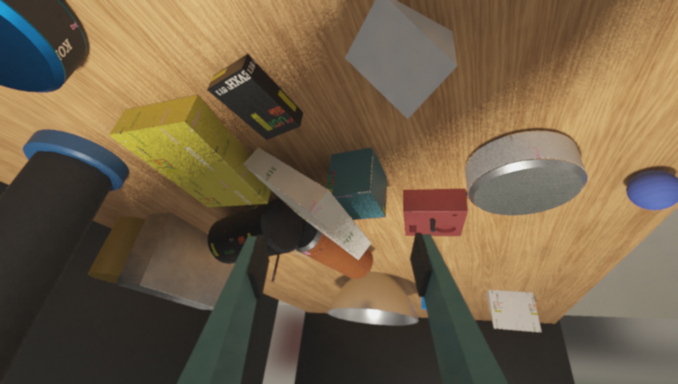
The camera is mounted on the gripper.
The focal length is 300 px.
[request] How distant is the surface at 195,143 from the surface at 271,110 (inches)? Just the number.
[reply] 2.9
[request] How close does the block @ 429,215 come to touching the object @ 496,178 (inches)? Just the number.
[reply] 0.6
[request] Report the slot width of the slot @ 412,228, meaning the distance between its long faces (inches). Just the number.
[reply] 0.3
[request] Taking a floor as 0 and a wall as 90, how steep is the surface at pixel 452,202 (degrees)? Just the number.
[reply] 90
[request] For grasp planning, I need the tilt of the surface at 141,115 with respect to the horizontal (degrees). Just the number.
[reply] 90
